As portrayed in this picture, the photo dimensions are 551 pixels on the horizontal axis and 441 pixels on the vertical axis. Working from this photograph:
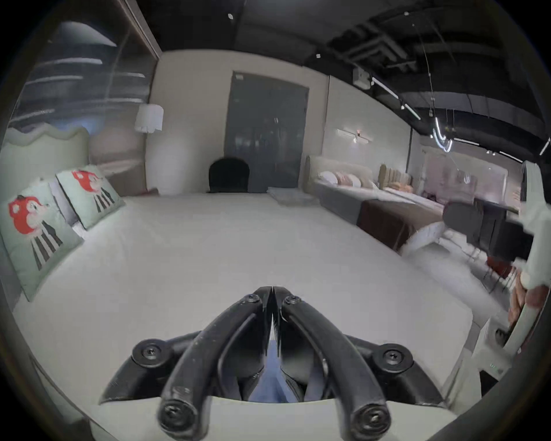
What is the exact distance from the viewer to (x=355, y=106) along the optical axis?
111.64 inches

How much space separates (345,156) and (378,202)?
198.1cm

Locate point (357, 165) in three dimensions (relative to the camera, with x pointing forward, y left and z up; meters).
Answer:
(3.255, -1.834, 1.239)

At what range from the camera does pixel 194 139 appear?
219.1cm

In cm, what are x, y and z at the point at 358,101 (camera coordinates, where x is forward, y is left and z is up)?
(280.4, -189.6, 273.2)

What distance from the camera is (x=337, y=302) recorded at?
36.0 cm

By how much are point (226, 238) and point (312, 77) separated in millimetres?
3466

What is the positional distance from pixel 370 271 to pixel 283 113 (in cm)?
290.9

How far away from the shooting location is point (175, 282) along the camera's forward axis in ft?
1.179

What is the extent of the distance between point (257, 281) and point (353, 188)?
273.9cm

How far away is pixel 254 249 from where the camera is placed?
0.557 metres

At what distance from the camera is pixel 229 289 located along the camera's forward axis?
371 millimetres

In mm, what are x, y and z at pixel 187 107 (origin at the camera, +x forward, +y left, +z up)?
(1945, 1393, 1781)

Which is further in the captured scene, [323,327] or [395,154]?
[395,154]

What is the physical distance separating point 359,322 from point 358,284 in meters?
0.144

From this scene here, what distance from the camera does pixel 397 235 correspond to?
132.6 centimetres

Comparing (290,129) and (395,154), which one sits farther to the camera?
(395,154)

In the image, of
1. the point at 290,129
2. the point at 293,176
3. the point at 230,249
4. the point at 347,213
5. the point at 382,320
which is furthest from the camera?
the point at 293,176

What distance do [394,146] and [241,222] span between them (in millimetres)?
5125

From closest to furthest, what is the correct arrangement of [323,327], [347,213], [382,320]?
[323,327]
[382,320]
[347,213]

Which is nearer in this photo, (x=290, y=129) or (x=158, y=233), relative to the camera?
(x=158, y=233)

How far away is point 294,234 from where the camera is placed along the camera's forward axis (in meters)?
0.699

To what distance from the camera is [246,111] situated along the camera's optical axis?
2319 mm
